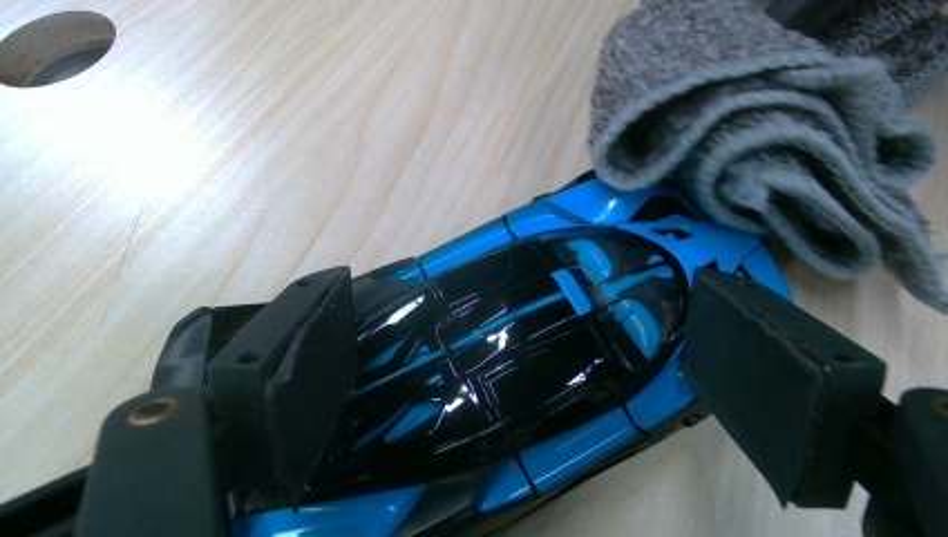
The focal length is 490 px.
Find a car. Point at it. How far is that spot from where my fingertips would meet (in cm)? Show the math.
Where the fingertips would meet: at (515, 300), depth ≈ 11.4 cm
Car: at (522, 385), depth ≈ 10.3 cm
Ahead = object depth − fingertip depth = 10.3 − 11.4 = -1.1 cm
Right of the fingertips ≈ 0.1 cm
Down from the fingertips ≈ 1.7 cm
Straight-line distance = √(ahead² + right² + down²) = √((-1.1)² + 0.1² + 1.7²) = 2.0 cm
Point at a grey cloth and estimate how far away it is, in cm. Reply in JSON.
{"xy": [738, 115], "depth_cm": 11.0}
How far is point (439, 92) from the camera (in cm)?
18.5
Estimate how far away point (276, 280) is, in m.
0.15
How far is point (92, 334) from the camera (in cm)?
14.1
